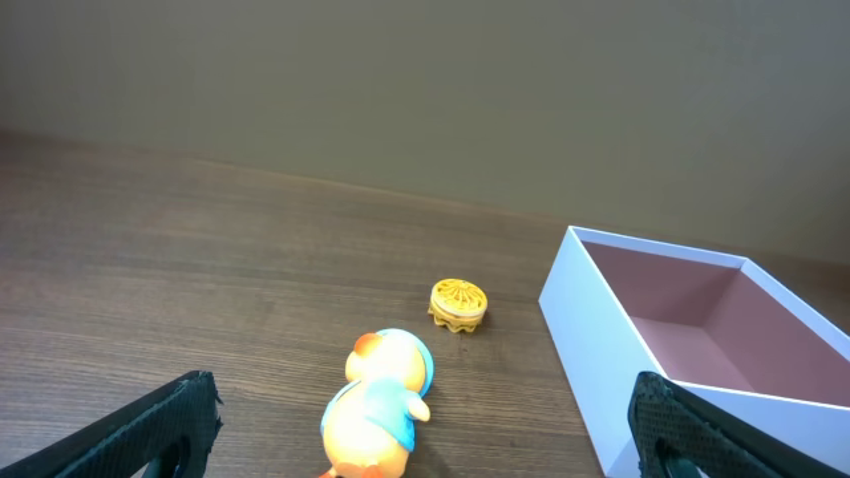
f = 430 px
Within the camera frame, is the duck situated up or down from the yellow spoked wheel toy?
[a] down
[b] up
a
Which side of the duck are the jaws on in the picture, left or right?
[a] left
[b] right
b
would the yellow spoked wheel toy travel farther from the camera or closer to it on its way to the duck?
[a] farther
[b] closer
b
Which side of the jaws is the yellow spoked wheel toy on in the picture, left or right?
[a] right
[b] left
a
